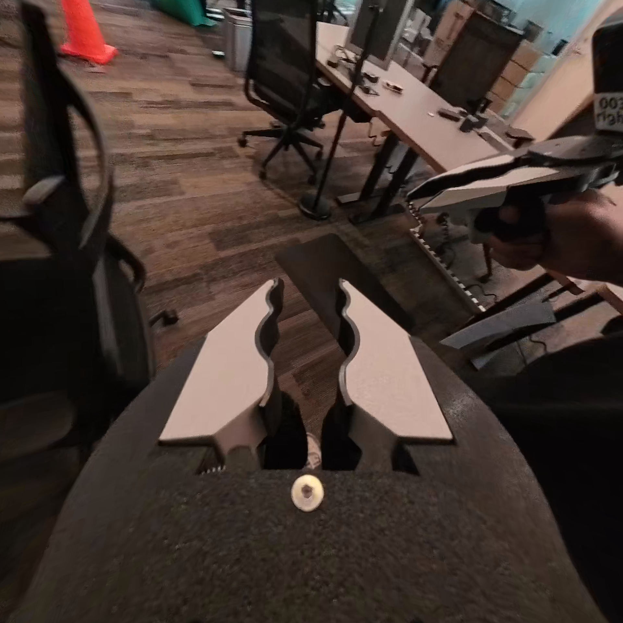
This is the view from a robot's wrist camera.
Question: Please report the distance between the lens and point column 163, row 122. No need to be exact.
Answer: 6 feet

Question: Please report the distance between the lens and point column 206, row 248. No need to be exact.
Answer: 5 feet

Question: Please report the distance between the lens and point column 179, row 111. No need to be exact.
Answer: 7 feet

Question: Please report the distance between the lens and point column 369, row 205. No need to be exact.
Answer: 7 feet

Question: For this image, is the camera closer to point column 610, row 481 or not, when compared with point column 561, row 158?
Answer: yes

